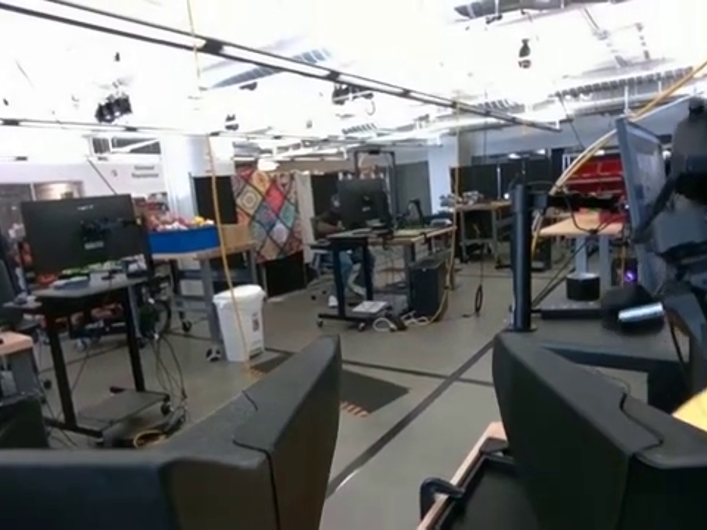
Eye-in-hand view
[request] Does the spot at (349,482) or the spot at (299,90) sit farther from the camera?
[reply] The spot at (299,90).
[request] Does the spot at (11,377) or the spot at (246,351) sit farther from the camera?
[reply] The spot at (246,351).
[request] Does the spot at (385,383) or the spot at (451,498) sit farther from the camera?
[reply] The spot at (385,383).
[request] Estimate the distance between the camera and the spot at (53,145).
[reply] ~513 centimetres.
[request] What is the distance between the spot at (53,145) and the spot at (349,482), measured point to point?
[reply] ~478 centimetres.
